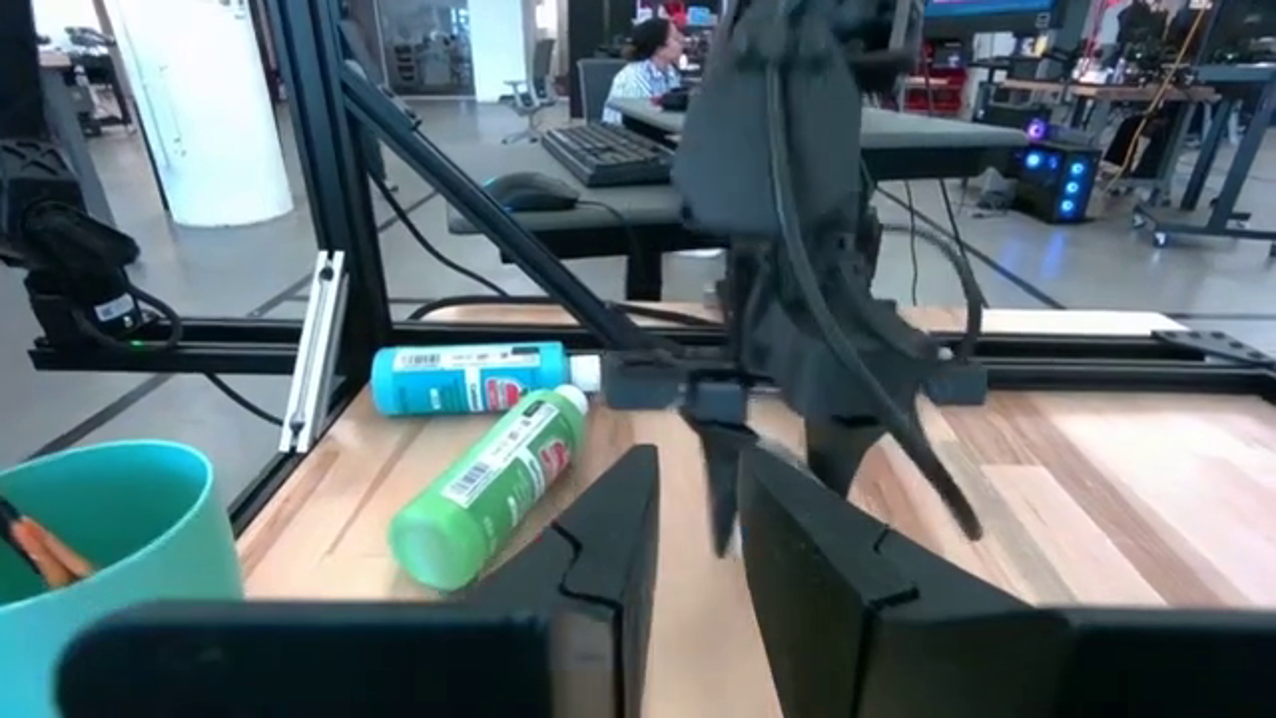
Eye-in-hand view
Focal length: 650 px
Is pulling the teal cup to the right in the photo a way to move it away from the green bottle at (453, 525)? no
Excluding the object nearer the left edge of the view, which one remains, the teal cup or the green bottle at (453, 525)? the green bottle
